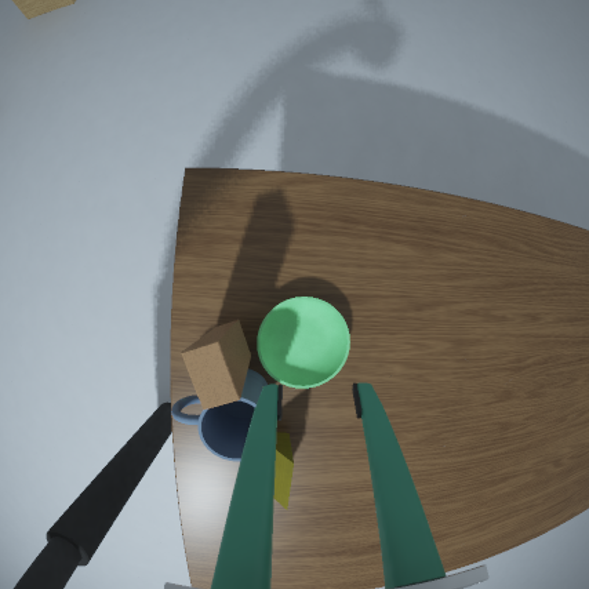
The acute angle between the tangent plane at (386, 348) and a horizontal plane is 0°.
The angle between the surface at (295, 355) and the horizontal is 1°.
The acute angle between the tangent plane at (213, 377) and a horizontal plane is 0°.
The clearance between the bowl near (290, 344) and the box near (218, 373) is 1.0 centimeters.
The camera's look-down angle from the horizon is 85°.
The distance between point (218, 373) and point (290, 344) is 16.0 centimeters.
